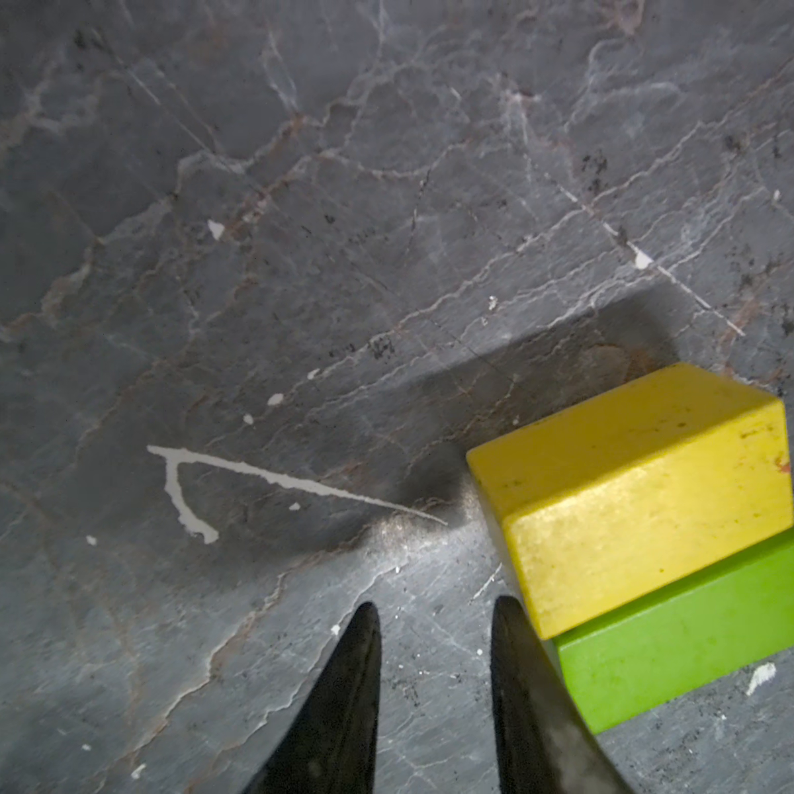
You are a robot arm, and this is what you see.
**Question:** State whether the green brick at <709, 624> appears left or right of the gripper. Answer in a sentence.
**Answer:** To reach the green brick at <709, 624>, the hand has to go right.

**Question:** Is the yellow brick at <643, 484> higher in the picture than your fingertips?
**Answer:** Yes.

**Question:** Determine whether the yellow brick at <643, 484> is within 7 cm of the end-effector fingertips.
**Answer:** yes

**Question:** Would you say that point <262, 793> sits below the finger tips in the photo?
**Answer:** Yes.

